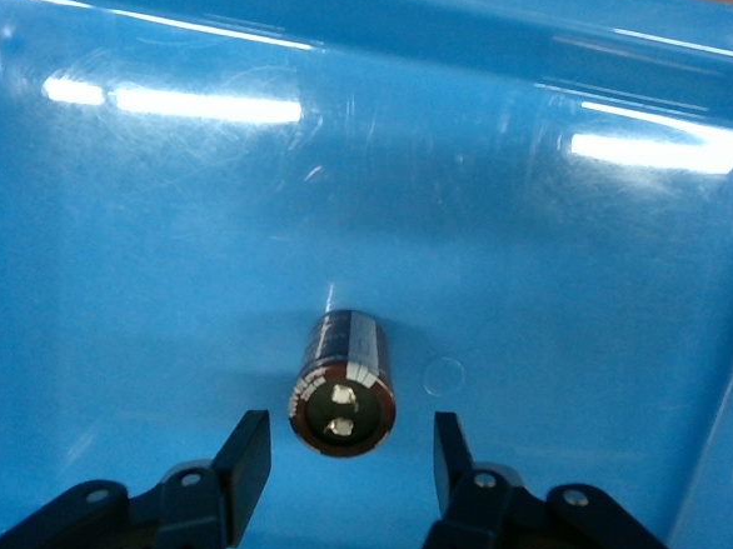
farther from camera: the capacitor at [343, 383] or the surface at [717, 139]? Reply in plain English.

It would be the surface at [717, 139].

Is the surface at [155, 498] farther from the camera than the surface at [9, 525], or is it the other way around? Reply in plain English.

Looks like the surface at [9, 525].

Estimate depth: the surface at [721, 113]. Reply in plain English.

Estimated at 15.9 cm.

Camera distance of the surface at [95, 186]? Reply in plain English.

The camera is 16.5 cm from the surface at [95, 186].

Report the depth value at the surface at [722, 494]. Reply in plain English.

Estimated at 19.0 cm.

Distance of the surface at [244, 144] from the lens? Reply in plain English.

It's about 16.2 cm away.

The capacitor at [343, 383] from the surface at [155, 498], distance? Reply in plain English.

Looks like 5.2 cm.

